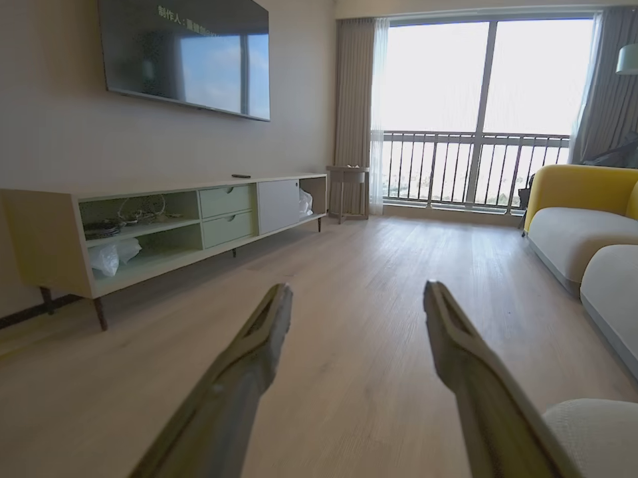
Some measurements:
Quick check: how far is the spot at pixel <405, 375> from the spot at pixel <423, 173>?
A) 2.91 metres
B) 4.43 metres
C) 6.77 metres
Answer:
A
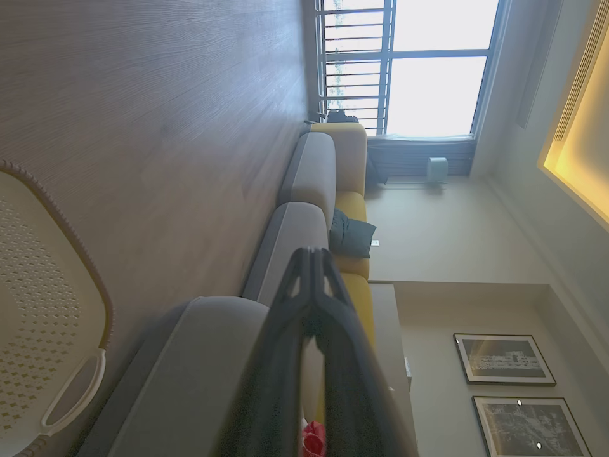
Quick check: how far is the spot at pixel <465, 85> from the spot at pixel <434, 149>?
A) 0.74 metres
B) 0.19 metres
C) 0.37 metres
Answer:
A
